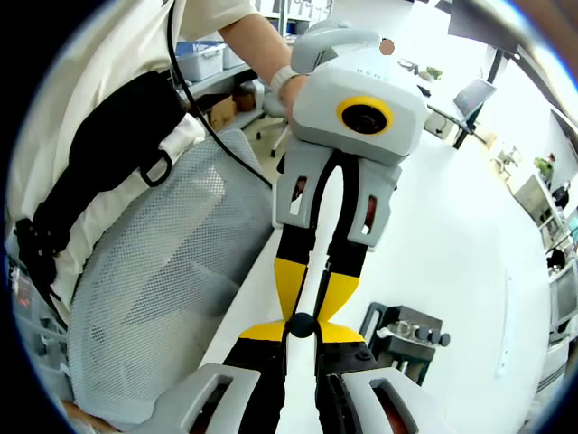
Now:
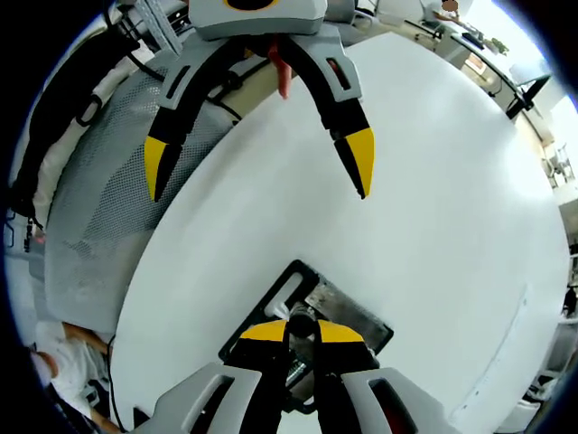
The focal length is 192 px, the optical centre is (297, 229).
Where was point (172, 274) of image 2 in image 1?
hidden
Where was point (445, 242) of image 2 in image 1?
[447, 262]
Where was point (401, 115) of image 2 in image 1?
[397, 185]
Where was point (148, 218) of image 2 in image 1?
[207, 301]
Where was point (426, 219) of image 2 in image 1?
[432, 252]
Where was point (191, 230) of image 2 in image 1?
[277, 304]
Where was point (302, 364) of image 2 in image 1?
[406, 364]
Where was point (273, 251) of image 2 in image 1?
[355, 303]
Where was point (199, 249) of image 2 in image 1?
hidden
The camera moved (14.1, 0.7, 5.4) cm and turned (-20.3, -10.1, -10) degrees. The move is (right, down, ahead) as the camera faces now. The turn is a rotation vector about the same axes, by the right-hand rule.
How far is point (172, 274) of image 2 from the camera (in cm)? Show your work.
In image 1: hidden, so can't triangulate
Depth ≈ 20.4 cm
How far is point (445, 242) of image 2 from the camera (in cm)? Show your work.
In image 1: (447, 262)
Lens distortion: too large to triangulate
Depth ≈ 18.8 cm
